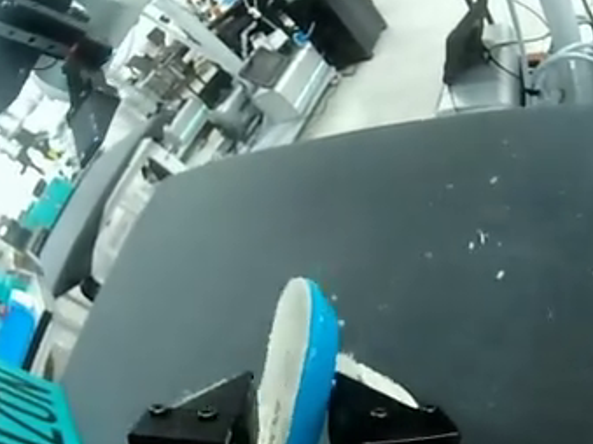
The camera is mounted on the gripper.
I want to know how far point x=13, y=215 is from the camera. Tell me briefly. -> It's roughly 370.5 cm from the lens.
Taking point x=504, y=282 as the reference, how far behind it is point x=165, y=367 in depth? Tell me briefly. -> Around 14.2 cm deeper.
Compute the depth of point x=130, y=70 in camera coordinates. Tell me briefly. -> The camera is 349.7 cm from point x=130, y=70.
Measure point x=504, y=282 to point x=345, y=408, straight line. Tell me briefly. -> They're about 11.4 cm apart.
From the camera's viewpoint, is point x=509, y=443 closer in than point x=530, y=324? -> yes
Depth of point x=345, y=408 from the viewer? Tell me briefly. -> Approximately 8.5 cm.
